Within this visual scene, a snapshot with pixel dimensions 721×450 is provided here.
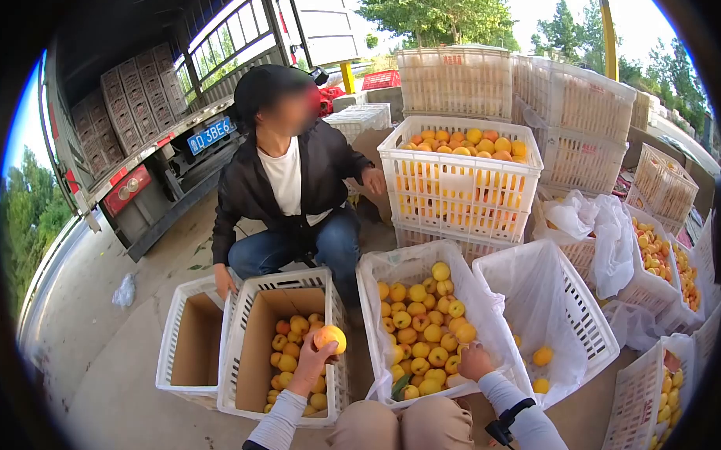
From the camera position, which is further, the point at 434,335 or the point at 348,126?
the point at 348,126

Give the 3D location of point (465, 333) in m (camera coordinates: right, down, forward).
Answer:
(0.317, 0.326, 0.622)

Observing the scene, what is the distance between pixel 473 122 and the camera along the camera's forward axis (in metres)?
0.782

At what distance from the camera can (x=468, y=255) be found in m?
0.813

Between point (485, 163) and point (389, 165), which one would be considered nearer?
point (485, 163)

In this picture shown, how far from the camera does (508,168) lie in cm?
54.0

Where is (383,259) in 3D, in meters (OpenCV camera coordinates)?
(0.074, 0.114, 0.778)

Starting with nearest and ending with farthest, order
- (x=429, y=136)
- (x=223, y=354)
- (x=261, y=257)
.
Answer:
(x=223, y=354)
(x=261, y=257)
(x=429, y=136)

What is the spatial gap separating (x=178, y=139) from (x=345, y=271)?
1.470 m

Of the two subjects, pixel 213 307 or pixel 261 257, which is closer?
pixel 261 257

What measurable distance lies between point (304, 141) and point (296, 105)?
158mm

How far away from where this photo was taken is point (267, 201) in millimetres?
769

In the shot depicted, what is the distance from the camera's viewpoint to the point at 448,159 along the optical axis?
61.6 cm

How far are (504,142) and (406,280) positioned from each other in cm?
61.2

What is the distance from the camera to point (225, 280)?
0.738 meters

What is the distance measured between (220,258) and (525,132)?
3.895ft

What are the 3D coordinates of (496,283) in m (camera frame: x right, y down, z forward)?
(0.469, 0.200, 0.716)

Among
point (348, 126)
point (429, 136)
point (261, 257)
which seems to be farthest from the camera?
point (348, 126)

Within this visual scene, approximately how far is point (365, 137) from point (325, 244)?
0.738 meters

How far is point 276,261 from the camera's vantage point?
2.820 feet

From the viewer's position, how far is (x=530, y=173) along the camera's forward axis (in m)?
0.506

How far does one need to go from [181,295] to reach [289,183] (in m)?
0.701

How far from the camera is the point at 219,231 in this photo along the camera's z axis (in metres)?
0.775
